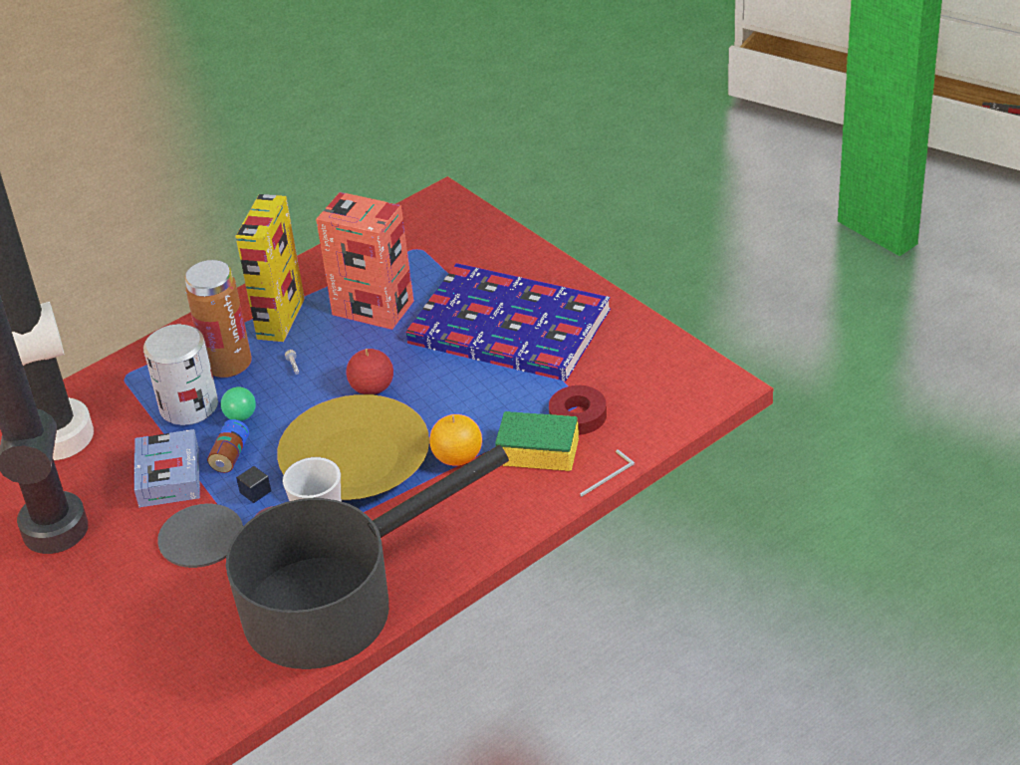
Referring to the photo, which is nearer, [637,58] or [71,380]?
[71,380]

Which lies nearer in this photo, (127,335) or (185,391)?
(185,391)

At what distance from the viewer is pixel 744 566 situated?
294.2cm

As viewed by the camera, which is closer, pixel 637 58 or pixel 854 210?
pixel 854 210

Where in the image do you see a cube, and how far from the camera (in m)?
[253, 484], 2.159 m

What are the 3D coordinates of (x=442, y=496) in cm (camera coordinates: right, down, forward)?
(-7.4, 12.6, 201.8)

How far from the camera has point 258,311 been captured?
2371 mm

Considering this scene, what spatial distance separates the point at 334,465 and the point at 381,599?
18.0cm

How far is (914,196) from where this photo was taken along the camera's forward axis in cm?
344.4

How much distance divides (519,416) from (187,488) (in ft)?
1.331

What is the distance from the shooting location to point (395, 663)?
2.838 m

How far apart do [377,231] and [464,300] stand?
0.172 meters

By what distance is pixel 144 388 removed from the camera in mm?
2346

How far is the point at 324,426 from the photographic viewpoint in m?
2.254

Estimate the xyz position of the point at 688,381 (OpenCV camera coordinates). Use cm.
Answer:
(22.4, -0.2, 228.7)

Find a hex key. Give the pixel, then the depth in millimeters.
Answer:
(612, 475), 2163 millimeters

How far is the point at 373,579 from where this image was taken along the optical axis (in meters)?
1.949

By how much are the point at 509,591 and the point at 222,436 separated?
0.842 m

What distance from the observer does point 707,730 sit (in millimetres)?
2701
